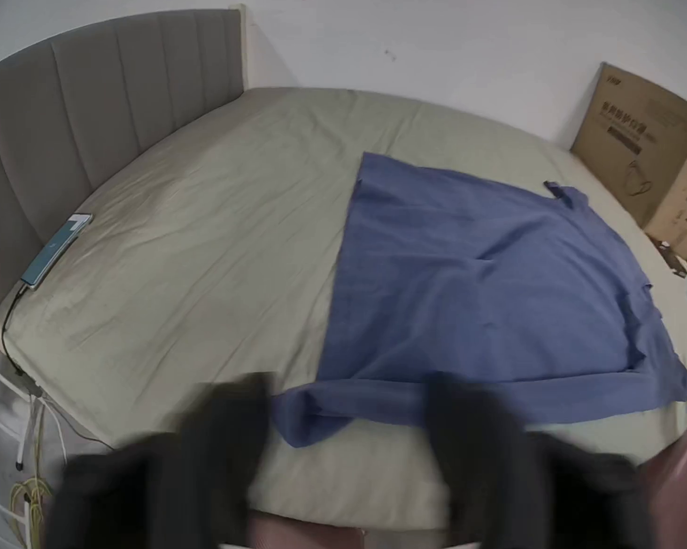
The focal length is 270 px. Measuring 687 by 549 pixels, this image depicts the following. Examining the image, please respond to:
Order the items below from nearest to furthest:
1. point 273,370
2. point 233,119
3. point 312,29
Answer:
point 273,370
point 233,119
point 312,29

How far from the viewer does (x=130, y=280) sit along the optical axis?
0.246 meters

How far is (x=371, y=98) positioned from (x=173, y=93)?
639 millimetres

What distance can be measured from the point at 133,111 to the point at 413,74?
0.942m

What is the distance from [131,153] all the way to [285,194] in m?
0.447

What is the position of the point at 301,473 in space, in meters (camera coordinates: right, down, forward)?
(-0.029, 0.138, 0.151)

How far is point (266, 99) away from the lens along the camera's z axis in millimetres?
733

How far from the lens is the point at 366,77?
2.782 ft

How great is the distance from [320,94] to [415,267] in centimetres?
83.1

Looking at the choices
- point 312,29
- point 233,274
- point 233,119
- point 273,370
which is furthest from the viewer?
point 312,29

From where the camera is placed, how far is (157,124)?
49.4 cm

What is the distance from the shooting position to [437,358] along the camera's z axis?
21.0cm

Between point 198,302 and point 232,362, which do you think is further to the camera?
point 198,302

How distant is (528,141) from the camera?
74.5cm

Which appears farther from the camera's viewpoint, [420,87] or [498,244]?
[420,87]

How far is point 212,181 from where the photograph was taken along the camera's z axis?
1.252 ft

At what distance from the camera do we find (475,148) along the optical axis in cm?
57.3

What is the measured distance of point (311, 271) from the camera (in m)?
0.274

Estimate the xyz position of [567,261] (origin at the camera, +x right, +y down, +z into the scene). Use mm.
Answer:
(356, -17, 327)

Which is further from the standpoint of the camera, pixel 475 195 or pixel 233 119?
pixel 233 119

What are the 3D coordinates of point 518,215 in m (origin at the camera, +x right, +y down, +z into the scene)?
(0.290, -0.096, 0.375)

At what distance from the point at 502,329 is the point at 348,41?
42.05 inches

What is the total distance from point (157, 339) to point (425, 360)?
0.242m
